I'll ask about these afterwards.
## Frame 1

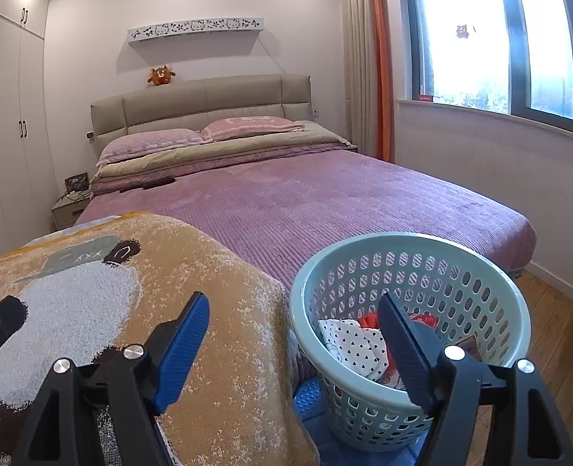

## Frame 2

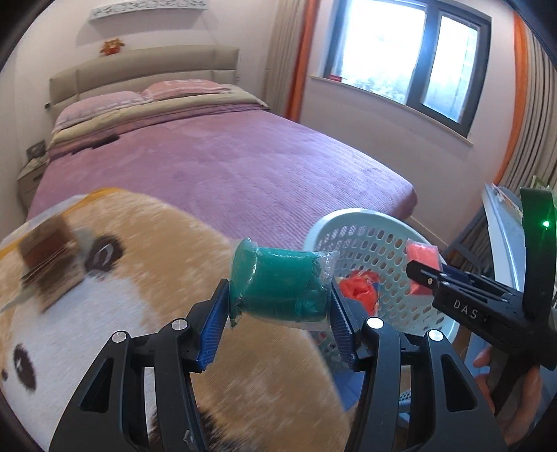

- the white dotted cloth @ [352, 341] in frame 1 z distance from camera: 27.7 centimetres
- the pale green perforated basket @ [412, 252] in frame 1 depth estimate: 36.0 centimetres
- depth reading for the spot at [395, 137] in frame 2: 147.6 centimetres
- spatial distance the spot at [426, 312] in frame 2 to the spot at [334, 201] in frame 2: 46.1 centimetres
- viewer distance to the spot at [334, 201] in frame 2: 67.8 centimetres
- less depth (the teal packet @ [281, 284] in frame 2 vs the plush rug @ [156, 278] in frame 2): the teal packet
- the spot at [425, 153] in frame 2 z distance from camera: 133.6 centimetres
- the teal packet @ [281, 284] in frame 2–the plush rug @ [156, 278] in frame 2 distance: 13.0 centimetres
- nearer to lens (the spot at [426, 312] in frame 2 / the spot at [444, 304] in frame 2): the spot at [444, 304] in frame 2
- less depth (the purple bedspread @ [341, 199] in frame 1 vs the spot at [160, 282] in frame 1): the spot at [160, 282] in frame 1
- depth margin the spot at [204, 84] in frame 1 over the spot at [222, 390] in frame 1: 175.0 centimetres
